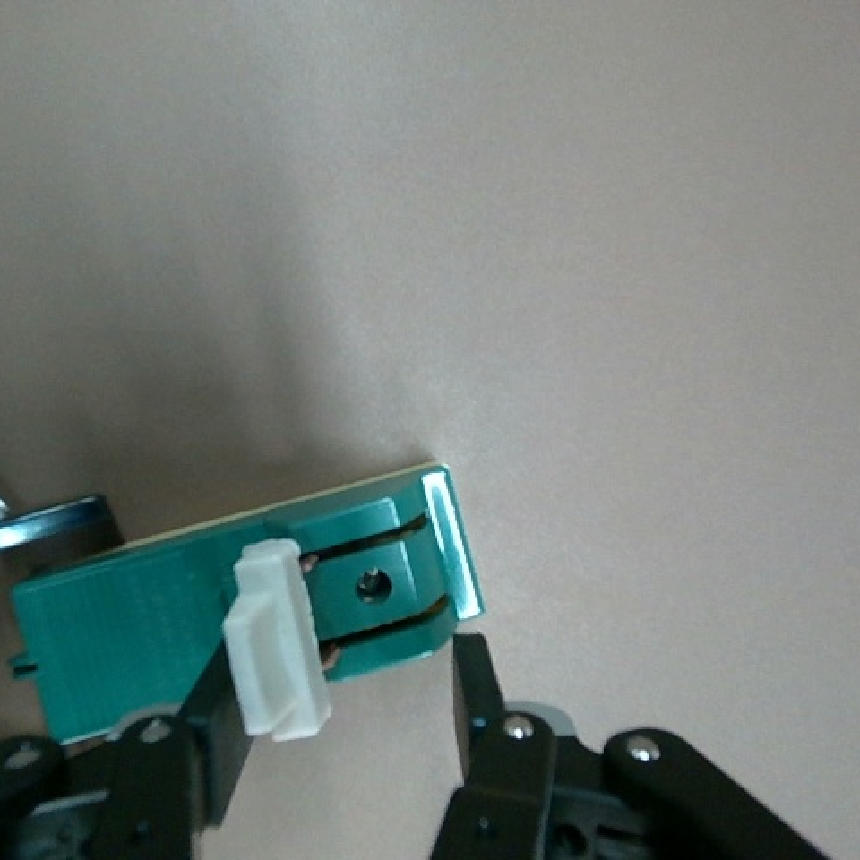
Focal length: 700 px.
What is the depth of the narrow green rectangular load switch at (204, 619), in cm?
18.4
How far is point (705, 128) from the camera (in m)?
0.225
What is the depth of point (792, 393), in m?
0.230
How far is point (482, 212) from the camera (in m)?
0.217
